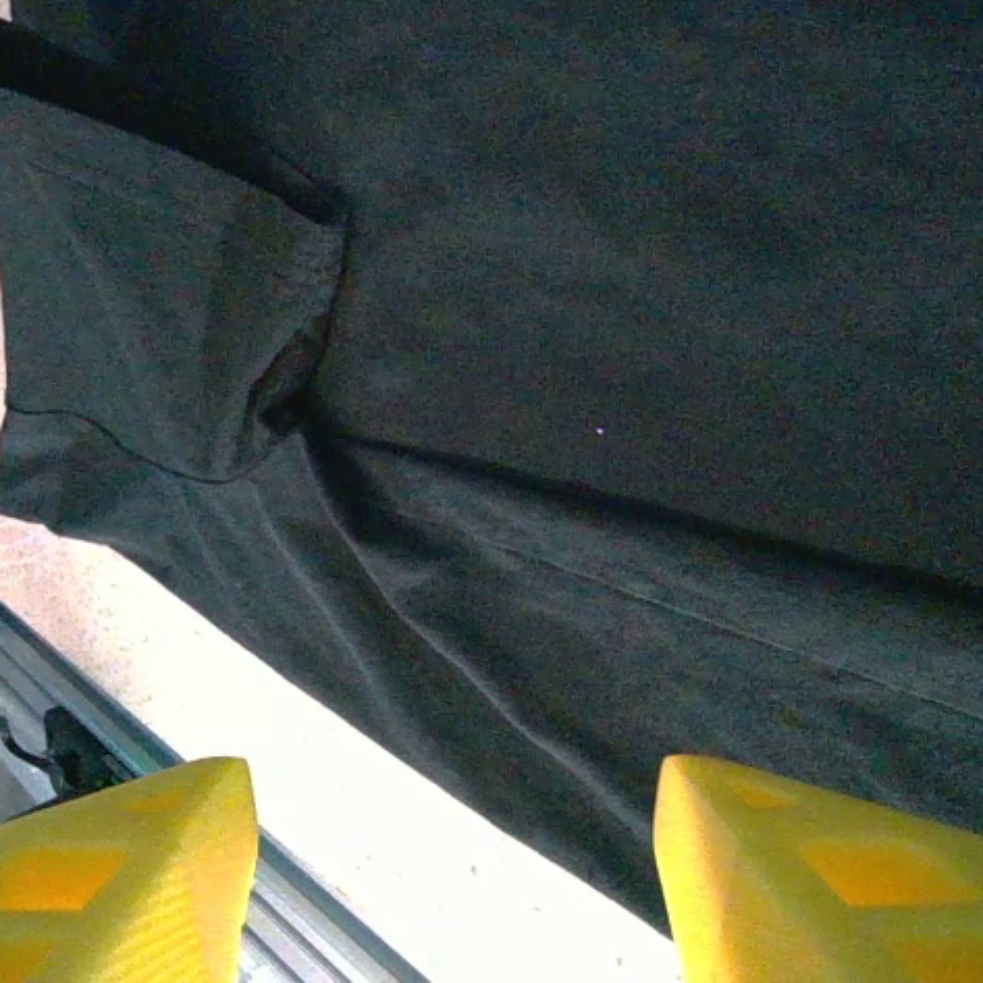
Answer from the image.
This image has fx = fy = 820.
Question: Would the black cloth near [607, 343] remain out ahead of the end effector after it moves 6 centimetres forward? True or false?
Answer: True

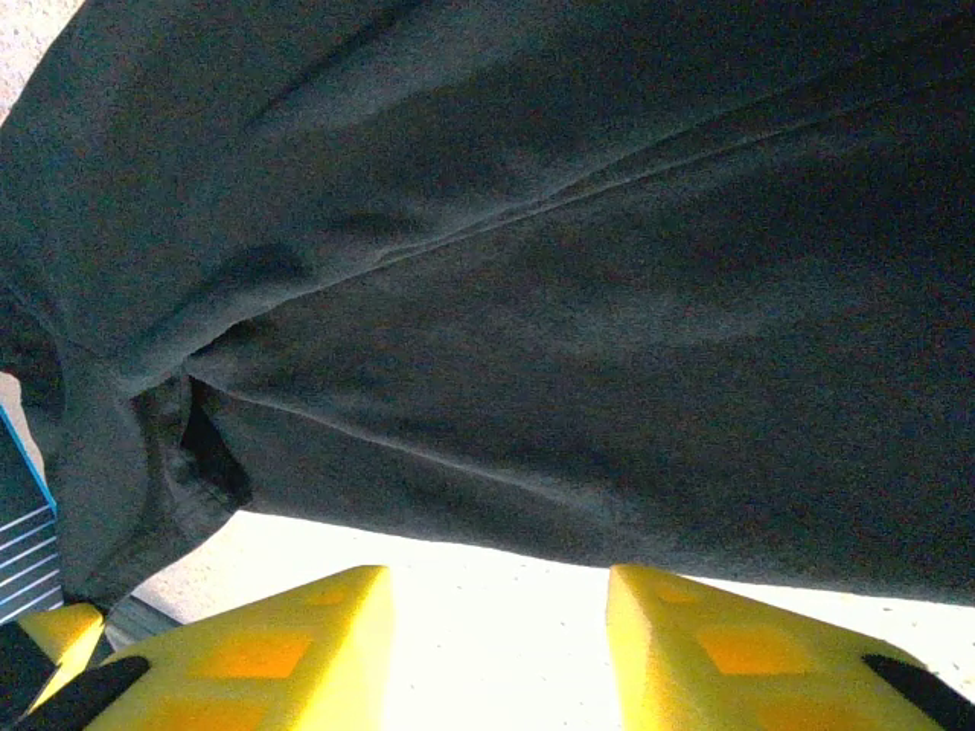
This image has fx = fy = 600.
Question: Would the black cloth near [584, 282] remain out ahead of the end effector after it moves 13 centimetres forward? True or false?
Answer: False

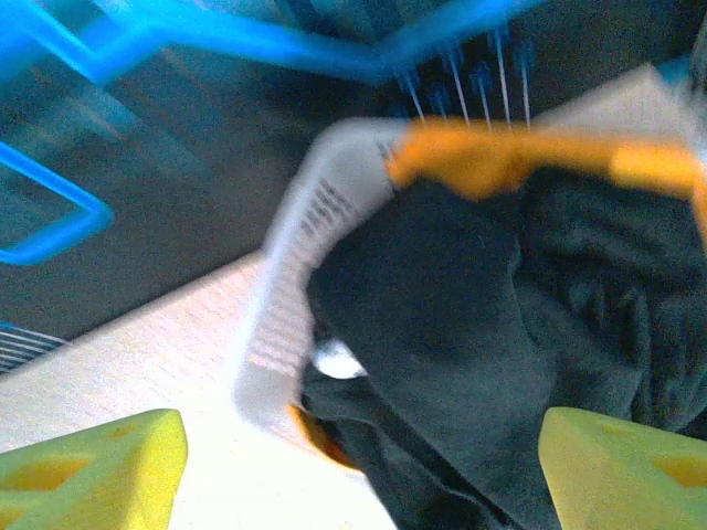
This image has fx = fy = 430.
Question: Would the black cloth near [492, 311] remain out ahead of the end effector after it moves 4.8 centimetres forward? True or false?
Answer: True

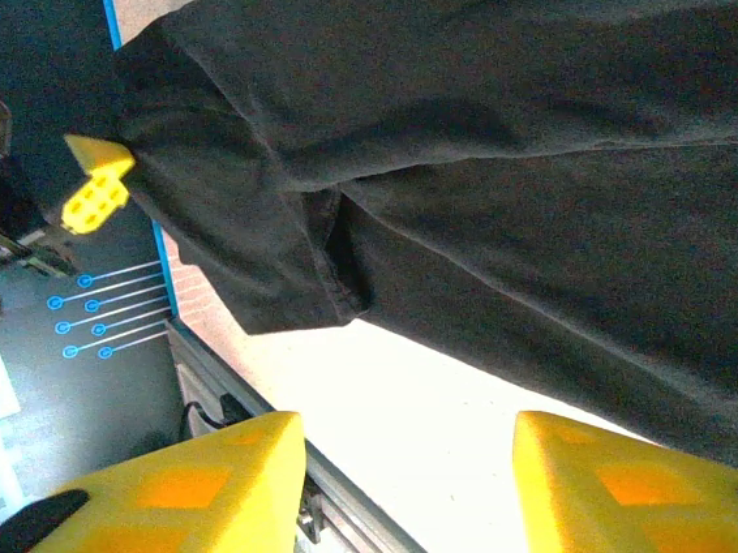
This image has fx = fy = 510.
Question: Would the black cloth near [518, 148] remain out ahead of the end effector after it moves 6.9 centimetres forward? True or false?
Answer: True

